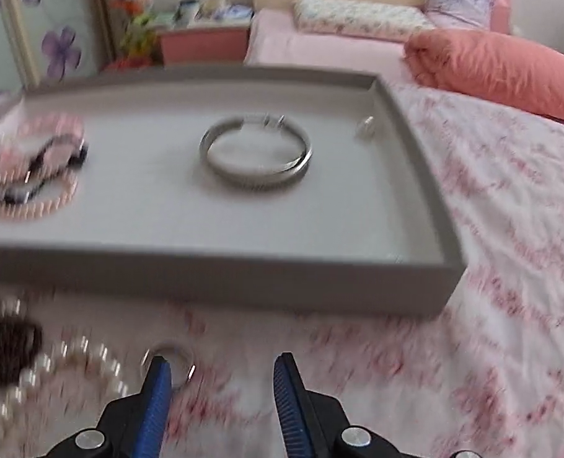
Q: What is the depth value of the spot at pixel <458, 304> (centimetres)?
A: Approx. 16.5 centimetres
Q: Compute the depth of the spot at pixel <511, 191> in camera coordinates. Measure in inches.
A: Approx. 9.4 inches
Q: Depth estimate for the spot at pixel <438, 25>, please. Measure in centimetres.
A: Approx. 163.0 centimetres
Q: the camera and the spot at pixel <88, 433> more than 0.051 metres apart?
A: Yes
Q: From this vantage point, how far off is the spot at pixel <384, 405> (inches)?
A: Approx. 5.1 inches
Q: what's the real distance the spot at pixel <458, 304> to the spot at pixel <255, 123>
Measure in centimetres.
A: Approx. 18.7 centimetres
